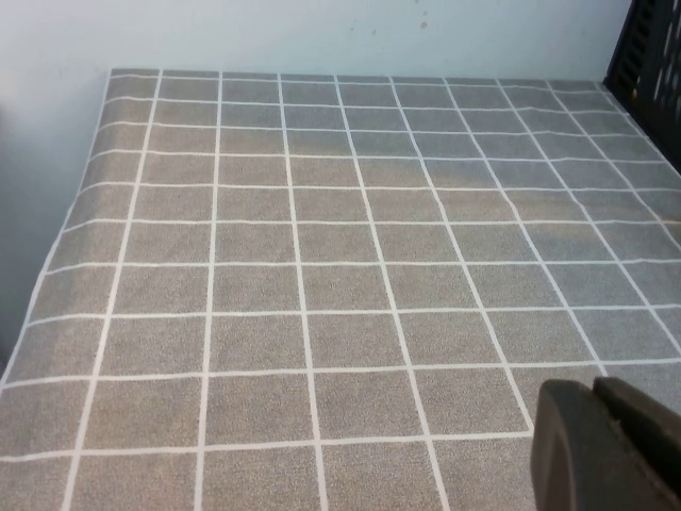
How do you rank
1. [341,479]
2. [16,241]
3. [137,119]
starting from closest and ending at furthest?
[341,479] < [137,119] < [16,241]

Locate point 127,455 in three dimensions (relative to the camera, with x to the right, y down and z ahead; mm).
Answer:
(-86, 79, 267)

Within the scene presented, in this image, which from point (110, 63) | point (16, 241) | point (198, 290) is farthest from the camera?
point (16, 241)

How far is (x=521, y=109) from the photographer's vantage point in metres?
0.562

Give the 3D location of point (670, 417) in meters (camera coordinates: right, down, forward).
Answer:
(0.049, 0.022, 0.095)

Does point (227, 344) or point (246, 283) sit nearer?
point (227, 344)

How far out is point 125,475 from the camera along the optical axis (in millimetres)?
260

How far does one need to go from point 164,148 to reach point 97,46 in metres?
0.143

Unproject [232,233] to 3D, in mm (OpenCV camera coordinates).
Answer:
(-63, -18, 389)

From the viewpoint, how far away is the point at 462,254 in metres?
0.394

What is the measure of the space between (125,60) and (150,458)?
1.267 feet

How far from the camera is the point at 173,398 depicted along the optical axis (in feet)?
0.954

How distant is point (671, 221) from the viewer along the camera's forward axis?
17.43 inches

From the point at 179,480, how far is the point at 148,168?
0.239 metres

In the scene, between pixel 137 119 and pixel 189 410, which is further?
pixel 137 119

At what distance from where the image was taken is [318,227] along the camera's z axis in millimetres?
404

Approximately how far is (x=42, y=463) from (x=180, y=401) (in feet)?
0.195

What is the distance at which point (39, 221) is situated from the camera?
0.629m

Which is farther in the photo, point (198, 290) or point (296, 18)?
point (296, 18)

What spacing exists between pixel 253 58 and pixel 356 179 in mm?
184

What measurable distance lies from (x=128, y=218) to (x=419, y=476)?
23.1 cm

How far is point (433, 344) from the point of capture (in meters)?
0.332

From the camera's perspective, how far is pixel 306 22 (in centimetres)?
54.9
